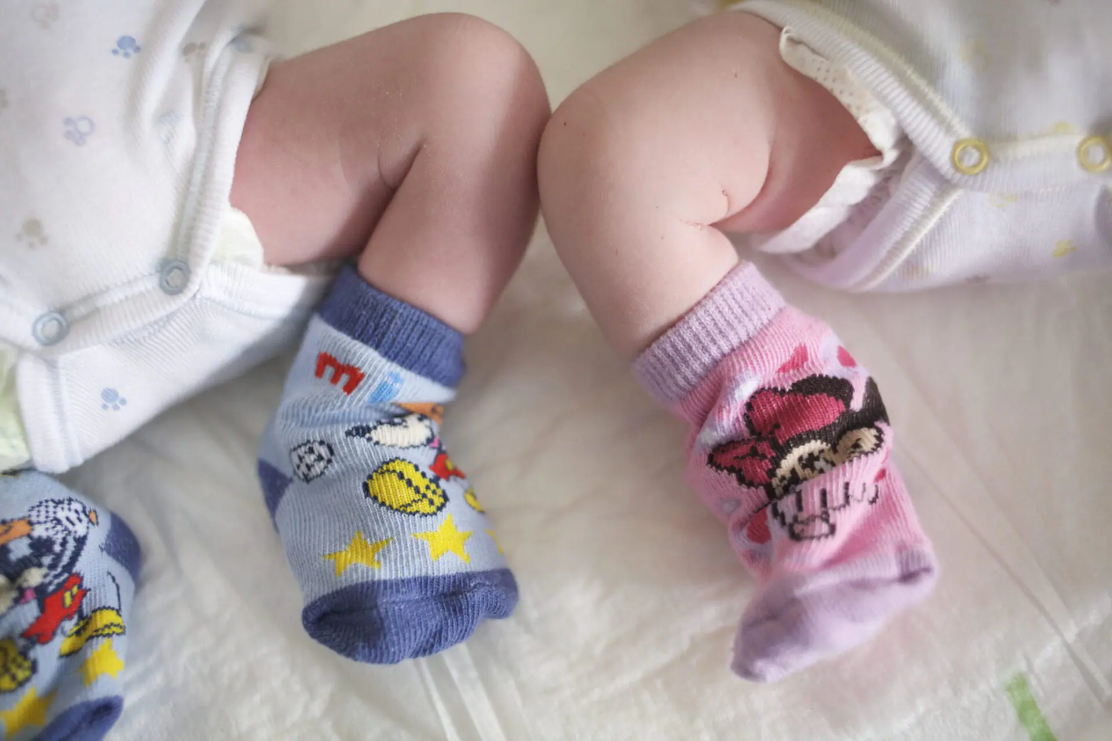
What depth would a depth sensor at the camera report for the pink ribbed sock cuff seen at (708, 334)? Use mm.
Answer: About 275 mm.
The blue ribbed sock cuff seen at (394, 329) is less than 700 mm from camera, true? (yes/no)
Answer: Yes.
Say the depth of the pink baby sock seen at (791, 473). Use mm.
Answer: About 266 mm.
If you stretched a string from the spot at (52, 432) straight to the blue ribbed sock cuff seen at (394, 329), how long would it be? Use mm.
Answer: About 91 mm.
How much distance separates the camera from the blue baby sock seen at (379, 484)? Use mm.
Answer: About 279 mm.
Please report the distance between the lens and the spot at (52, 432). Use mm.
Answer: About 287 mm.
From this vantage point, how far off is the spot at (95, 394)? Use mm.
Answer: About 290 mm.
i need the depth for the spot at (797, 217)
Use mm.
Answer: About 301 mm.
